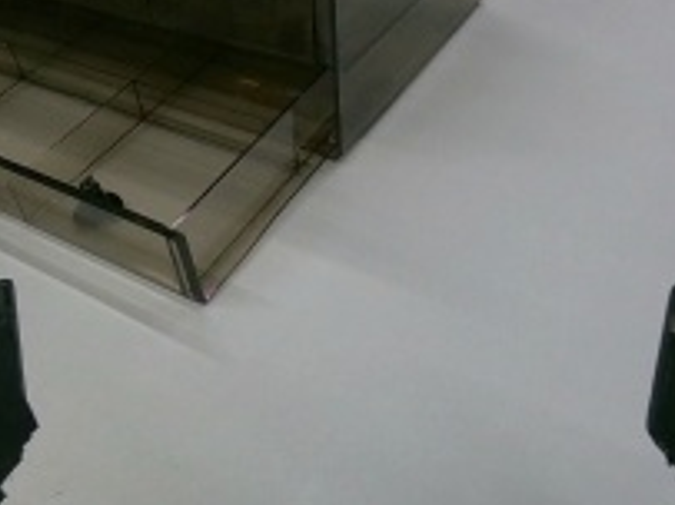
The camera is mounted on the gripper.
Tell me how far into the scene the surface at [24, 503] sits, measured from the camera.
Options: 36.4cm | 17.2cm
17.2cm
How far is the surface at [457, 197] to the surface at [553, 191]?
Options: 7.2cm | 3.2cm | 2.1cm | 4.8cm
3.2cm
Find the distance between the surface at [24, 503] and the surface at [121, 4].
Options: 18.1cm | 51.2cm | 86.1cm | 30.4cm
18.1cm
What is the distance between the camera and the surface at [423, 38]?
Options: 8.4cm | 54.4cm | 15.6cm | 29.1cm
29.1cm
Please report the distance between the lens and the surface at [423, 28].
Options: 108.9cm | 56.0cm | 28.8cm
28.8cm
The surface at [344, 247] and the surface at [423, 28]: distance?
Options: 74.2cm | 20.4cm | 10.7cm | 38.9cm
10.7cm
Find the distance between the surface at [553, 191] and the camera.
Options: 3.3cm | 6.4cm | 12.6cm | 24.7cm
24.7cm
